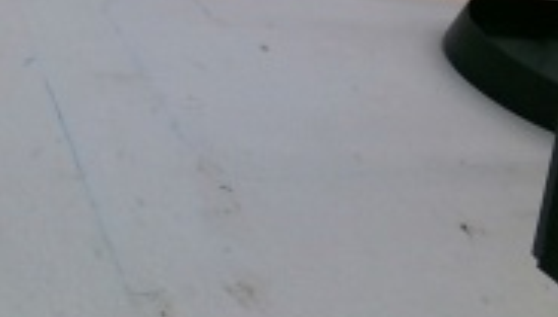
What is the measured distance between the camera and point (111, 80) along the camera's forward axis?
0.324 m

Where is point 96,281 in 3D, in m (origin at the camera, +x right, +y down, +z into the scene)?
(-0.063, 0.043, 0.226)

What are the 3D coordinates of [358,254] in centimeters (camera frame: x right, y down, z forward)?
(3.1, 3.9, 28.8)

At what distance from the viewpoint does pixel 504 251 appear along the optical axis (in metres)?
0.329

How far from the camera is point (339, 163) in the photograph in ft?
1.111

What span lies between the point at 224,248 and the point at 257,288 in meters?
0.021

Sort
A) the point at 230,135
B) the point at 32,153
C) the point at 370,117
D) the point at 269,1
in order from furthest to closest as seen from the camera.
the point at 269,1, the point at 370,117, the point at 230,135, the point at 32,153

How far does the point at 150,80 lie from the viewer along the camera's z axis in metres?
0.337

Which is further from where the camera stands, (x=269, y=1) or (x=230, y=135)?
(x=269, y=1)

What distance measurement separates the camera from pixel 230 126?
1.084ft

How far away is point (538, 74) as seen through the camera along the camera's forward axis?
43.6cm

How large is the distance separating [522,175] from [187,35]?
202mm

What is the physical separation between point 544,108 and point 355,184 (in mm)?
174

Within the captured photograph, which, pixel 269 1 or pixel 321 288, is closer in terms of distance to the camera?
pixel 321 288

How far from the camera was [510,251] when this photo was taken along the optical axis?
0.329 meters

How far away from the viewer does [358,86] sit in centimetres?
41.2

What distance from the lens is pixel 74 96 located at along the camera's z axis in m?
0.304

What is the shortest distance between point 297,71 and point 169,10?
9.0cm

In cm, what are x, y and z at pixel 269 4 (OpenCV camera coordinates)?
(-0.7, -10.9, 46.7)

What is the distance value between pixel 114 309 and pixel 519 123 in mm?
310

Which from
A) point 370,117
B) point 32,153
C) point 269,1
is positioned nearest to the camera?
point 32,153
